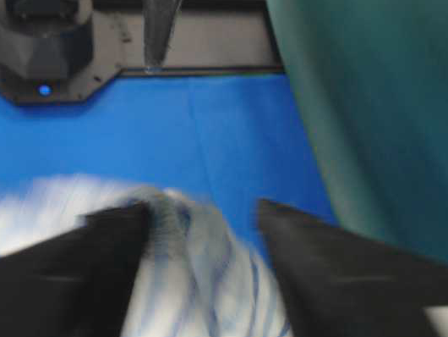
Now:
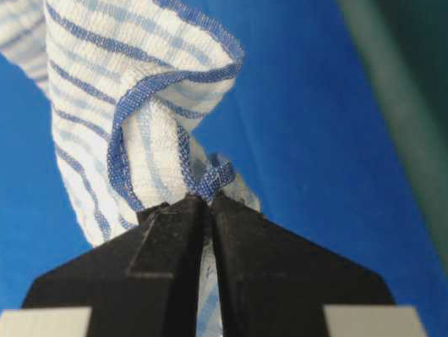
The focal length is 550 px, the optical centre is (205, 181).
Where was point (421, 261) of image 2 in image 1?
out of view
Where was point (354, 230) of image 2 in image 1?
out of view
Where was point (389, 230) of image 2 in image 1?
out of view
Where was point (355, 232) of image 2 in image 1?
out of view
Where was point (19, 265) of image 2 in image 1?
out of view
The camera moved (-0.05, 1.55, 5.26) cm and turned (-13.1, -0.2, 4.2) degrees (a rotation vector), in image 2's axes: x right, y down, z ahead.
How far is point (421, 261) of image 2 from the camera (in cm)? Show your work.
Same point in image 1: out of view, so can't triangulate
Depth by eye ≈ 52.8 cm
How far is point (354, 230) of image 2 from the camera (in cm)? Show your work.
Same point in image 1: out of view, so can't triangulate
Depth by eye ≈ 54.1 cm
